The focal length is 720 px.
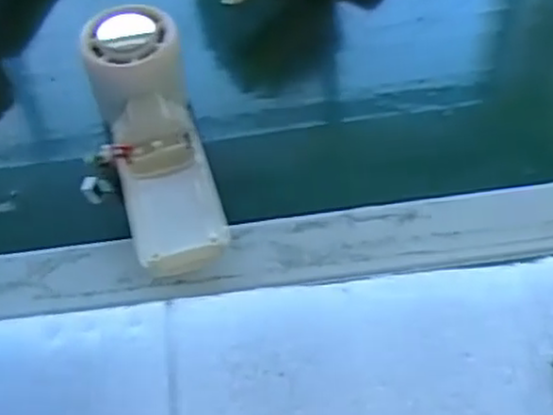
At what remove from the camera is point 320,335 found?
0.956 ft

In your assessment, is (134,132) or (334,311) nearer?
(334,311)

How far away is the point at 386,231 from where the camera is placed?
0.369m

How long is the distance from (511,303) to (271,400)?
10.8cm

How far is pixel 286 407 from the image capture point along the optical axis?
275mm

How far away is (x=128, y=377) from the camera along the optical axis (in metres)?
0.287

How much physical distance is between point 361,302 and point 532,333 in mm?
68

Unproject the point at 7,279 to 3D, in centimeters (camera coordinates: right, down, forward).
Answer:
(-13.8, 3.7, 35.6)

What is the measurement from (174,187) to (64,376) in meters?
0.115

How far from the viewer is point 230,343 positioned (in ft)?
0.945

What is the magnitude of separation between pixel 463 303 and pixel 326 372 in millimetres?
66

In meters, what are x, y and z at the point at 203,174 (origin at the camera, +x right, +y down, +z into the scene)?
(-0.038, -0.017, 0.366)

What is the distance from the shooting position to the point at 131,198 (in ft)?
1.175

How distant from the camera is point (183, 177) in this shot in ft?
1.202

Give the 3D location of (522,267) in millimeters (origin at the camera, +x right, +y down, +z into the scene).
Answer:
(105, 26, 319)

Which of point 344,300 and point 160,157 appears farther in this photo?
point 160,157

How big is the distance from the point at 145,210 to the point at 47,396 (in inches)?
4.17

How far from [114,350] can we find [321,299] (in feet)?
0.292

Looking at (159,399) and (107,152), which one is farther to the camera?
(107,152)

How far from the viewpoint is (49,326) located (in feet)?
0.994

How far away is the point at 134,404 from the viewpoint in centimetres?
28.0
